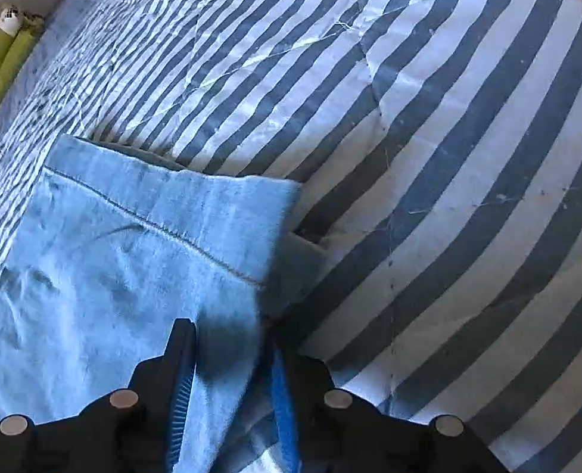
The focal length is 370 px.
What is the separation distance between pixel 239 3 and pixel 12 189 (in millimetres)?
355

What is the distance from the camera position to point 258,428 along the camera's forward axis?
130 mm

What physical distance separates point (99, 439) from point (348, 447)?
5.0 centimetres

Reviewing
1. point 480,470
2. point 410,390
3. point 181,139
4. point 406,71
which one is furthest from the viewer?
point 181,139

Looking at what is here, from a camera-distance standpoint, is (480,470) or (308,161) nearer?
(480,470)

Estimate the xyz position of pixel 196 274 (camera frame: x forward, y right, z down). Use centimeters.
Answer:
(14.9, -3.9, 1.6)

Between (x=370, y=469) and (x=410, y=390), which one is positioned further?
(x=410, y=390)

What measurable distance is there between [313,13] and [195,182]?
0.130 m

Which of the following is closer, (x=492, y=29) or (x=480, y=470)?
(x=480, y=470)

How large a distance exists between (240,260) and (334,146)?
6.5cm

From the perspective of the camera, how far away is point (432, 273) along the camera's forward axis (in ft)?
0.396

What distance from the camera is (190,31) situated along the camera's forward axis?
0.858ft

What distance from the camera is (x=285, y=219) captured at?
135mm

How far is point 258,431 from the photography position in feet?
0.424

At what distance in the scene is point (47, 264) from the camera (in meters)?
0.208

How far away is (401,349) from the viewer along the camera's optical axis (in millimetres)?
117

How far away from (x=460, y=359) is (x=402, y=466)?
0.050 metres

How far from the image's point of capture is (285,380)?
8.9 centimetres

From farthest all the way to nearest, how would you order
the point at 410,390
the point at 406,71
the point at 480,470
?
the point at 406,71
the point at 410,390
the point at 480,470

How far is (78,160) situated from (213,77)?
0.113 meters

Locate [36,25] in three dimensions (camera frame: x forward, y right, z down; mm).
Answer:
(870, -817, -730)

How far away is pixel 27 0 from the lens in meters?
0.958

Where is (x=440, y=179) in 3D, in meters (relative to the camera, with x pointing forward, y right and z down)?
(0.130, 0.057, -0.021)
